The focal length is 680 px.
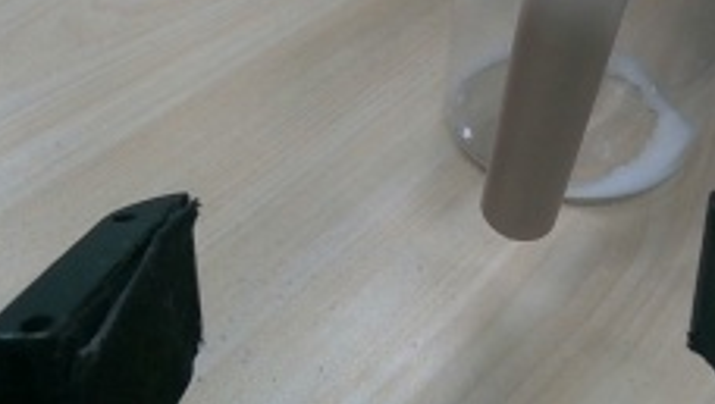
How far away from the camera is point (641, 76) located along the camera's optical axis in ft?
0.524

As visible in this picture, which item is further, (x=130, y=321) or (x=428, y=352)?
(x=428, y=352)

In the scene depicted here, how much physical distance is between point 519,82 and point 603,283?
7.3 cm

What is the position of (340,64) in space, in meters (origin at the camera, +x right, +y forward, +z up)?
(-0.006, 0.238, 0.048)

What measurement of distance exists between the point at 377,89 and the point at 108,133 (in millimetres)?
87

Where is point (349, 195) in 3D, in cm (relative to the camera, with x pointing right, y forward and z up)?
(-0.2, 19.9, 0.2)

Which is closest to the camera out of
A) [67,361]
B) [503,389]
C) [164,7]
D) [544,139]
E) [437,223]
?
[67,361]

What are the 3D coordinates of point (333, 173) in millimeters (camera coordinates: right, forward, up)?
(-7, 205, 9)

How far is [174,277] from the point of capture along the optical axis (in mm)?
91

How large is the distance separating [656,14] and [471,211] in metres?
0.074

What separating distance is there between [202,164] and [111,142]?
30mm

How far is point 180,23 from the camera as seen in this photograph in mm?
253

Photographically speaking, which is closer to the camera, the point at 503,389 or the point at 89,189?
the point at 503,389

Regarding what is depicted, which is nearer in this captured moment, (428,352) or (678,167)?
(428,352)

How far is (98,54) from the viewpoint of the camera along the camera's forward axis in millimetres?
241

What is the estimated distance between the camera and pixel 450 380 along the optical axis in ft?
0.529

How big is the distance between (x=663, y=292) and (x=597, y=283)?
17 mm

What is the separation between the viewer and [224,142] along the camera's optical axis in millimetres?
213

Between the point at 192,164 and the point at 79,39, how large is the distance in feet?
0.260

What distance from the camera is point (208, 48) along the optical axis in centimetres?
24.4

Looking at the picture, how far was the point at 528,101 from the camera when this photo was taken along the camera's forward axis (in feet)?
0.436

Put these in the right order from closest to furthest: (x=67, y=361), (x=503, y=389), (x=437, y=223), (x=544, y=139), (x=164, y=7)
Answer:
(x=67, y=361) < (x=544, y=139) < (x=503, y=389) < (x=437, y=223) < (x=164, y=7)

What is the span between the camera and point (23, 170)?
0.205 metres
